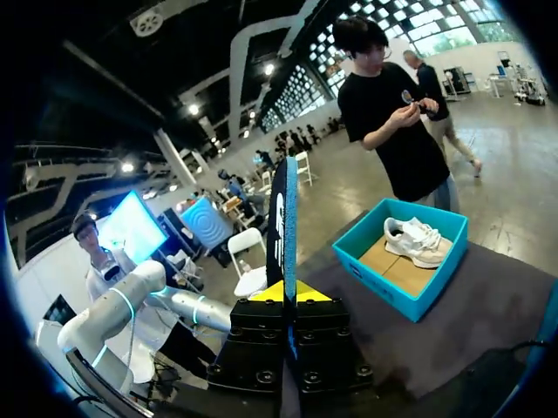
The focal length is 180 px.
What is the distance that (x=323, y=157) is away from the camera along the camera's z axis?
5.992 meters

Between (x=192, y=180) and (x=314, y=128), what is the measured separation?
16.685 feet

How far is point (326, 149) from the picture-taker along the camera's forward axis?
6551mm

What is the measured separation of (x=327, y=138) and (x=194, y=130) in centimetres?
540.7

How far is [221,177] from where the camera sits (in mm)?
3241

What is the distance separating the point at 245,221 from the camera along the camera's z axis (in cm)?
420.8

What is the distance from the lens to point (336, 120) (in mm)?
6409

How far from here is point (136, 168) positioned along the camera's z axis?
4892 mm

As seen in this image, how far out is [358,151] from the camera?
454.4 centimetres

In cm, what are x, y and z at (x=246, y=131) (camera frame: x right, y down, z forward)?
(-183.6, -340.6, 680.5)

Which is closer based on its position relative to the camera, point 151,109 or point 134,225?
point 134,225

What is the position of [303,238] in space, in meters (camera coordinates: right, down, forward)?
(0.185, 0.352, 2.682)

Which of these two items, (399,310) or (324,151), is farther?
(324,151)

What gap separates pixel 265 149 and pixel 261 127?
3.325 ft

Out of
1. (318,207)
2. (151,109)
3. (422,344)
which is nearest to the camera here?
(422,344)

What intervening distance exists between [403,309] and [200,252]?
538.8 cm

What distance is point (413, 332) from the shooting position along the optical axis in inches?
12.83

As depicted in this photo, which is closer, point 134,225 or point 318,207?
point 134,225

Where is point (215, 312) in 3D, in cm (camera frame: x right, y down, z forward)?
(-22.8, 29.7, 46.5)

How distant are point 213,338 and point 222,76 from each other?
7.006m

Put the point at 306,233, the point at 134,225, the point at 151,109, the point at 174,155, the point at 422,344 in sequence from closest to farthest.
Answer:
the point at 422,344
the point at 134,225
the point at 306,233
the point at 151,109
the point at 174,155

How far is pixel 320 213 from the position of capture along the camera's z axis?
300.4 centimetres

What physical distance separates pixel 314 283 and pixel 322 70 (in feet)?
24.373
